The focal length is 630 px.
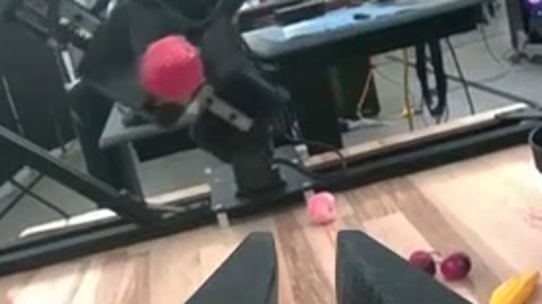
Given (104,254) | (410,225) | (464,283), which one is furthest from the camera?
(104,254)

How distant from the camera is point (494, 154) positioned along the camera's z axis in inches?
30.13

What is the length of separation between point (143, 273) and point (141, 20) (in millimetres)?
364

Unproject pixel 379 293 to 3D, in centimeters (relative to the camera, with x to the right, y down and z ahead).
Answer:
(1.3, 1.8, 8.0)

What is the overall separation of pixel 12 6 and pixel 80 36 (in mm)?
44

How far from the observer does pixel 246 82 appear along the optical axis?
0.431 m

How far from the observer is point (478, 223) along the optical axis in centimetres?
60.3

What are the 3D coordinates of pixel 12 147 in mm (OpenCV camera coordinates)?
(-301, -6, 722)

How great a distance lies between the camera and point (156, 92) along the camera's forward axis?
1.158 ft

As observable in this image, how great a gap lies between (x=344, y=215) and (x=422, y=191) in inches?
3.56

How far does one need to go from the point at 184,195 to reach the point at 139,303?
0.262m

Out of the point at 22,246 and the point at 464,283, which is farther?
the point at 22,246

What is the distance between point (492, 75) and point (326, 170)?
409.4cm

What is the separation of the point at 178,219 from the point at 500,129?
41.7 cm

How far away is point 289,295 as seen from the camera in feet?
1.816

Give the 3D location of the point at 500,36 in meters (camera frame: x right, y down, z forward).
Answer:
(1.971, -1.003, 5.524)

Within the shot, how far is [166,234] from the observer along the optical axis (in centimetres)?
76.4

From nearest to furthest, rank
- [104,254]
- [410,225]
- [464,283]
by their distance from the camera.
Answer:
[464,283] < [410,225] < [104,254]

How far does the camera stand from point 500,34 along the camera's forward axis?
556.1cm

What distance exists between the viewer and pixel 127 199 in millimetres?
759

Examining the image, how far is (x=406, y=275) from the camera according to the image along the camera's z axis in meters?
0.086

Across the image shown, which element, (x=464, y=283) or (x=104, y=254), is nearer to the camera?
(x=464, y=283)
